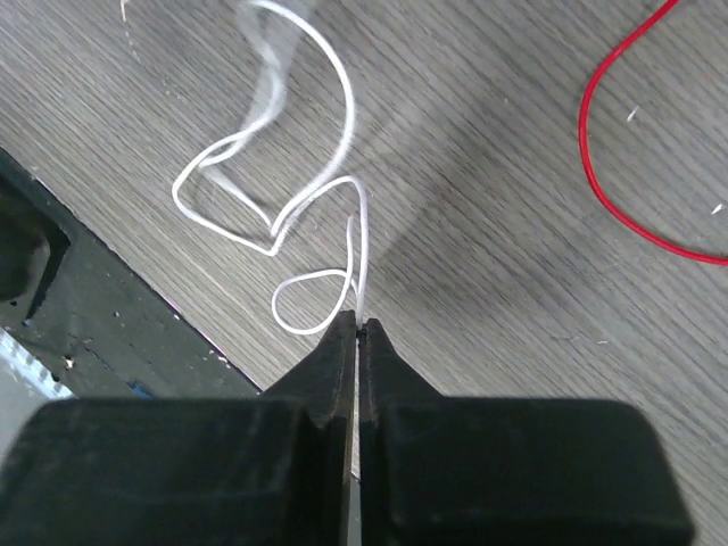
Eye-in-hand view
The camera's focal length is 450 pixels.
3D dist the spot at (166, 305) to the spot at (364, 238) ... 107 millimeters.
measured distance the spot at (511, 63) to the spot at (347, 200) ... 65 millimeters.
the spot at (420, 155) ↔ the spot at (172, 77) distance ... 94 millimeters.
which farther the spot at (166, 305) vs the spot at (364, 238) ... The spot at (166, 305).
